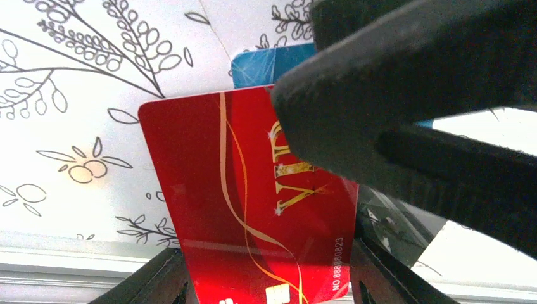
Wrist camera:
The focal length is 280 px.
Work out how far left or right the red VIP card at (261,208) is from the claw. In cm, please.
left: 0.4 cm
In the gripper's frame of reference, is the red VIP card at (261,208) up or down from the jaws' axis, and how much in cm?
up: 2.5 cm
